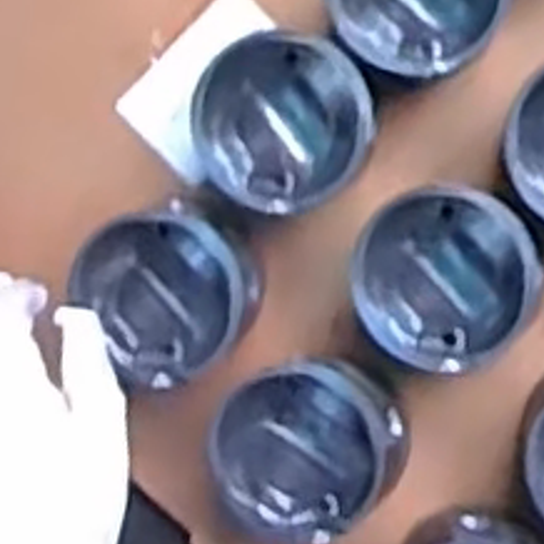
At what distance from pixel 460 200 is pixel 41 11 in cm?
25.2

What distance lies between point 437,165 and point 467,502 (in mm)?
172

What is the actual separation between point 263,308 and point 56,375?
6.53 inches

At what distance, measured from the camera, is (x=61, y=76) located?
2.521ft

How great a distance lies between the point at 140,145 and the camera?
760 mm

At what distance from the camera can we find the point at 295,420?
727 millimetres

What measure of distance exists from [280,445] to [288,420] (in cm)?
1.9

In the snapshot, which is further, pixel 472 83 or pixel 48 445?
pixel 472 83

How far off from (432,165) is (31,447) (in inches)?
10.45

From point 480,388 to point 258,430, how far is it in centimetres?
11.4

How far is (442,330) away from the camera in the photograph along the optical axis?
2.257 feet

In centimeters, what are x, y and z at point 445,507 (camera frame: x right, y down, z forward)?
(8.7, 11.8, 73.4)

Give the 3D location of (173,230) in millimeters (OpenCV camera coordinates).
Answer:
(-48, -20, 704)

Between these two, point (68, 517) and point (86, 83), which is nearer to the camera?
point (68, 517)

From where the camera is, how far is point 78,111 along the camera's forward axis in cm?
76.3

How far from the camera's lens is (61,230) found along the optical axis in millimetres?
774

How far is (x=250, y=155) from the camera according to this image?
0.691 meters

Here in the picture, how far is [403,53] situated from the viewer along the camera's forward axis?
0.673 metres

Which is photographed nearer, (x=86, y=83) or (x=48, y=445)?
(x=48, y=445)

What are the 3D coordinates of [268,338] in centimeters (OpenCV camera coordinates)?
(-0.2, 3.4, 76.0)

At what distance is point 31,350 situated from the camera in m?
0.621
